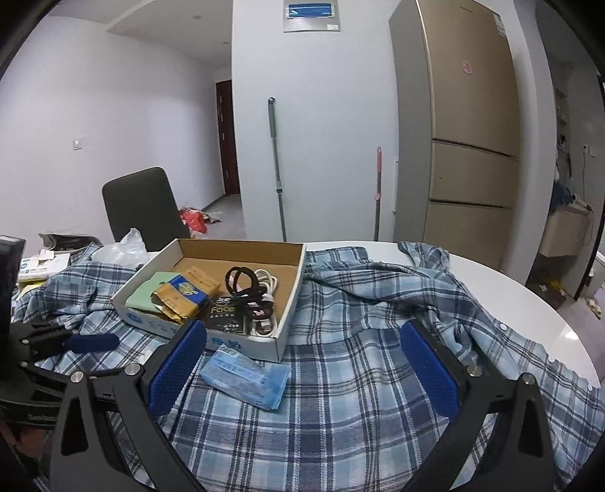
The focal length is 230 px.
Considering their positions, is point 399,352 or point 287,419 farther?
point 399,352

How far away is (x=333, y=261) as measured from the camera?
391 millimetres

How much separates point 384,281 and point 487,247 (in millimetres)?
1014

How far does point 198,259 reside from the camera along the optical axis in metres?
0.39

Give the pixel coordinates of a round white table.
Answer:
(510, 287)

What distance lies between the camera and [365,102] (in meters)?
1.07

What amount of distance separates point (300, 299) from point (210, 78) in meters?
4.27

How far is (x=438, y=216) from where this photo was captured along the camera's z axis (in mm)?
851

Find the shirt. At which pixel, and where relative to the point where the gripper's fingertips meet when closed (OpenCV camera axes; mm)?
(378,397), offset (63, 84, 30)

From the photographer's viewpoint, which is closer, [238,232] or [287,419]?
[287,419]

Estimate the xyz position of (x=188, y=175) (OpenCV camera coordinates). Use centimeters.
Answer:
(-154.4, -105.6, 278.5)

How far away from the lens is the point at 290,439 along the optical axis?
0.14 meters

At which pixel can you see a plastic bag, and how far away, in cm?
(128,244), 39.9 cm

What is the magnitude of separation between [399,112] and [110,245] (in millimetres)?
1411

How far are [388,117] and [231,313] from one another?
52.26 inches

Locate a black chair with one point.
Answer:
[141, 206]

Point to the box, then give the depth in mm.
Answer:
(264,346), 200 mm

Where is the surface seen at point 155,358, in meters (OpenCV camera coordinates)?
(-0.056, 0.041, 0.070)

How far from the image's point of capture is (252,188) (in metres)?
1.35

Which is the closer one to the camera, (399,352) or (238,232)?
(399,352)

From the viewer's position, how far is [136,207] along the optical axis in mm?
863

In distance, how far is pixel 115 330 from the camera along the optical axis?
23.4cm
